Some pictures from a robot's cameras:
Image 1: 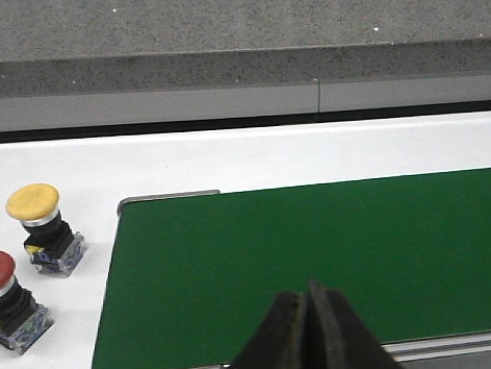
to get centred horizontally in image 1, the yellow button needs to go right.
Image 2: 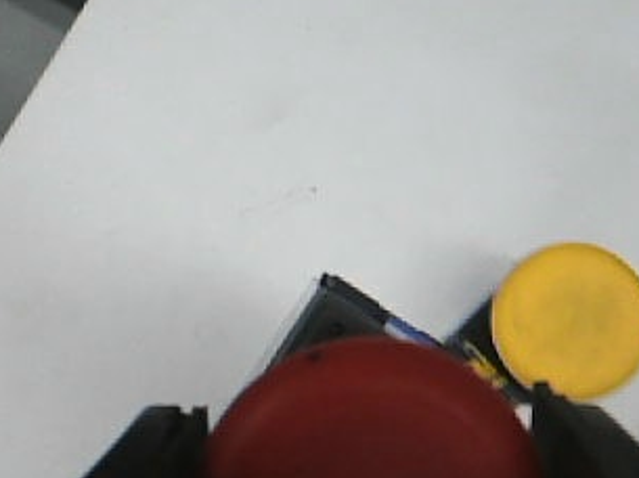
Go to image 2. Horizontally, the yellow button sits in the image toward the right.
